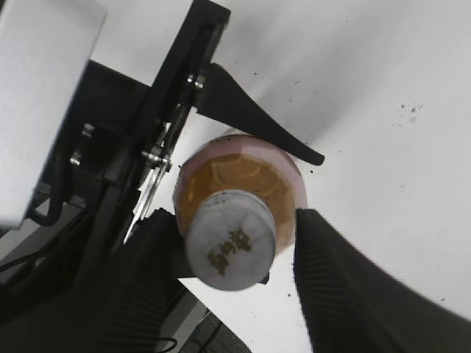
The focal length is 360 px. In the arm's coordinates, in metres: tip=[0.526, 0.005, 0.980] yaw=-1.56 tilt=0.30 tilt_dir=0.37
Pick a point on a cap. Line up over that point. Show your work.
Cap: pixel (230, 249)
Spot straight below the gripper: (233, 238)
Gap right in the image: about 0.000 m
Gap up in the image: about 0.002 m
Image right, in the arm's axes = (cos(yaw), sin(yaw)) = (cos(-1.56), sin(-1.56)) = (0.011, -1.000)
Image up, in the arm's axes = (-sin(yaw), cos(yaw)) = (1.000, 0.011)
Move = gap right * image right + gap up * image up = 0.000 * (0.011, -1.000) + 0.002 * (1.000, 0.011) = (0.002, 0.000) m
Target = tip + move = (0.526, 0.005) + (0.002, 0.000) = (0.528, 0.005) m
Length of the move = sqrt(0.002^2 + 0.000^2) = 0.002 m
Lined up before moving (within 0.02 m)? 0.002 < 0.02, so yes
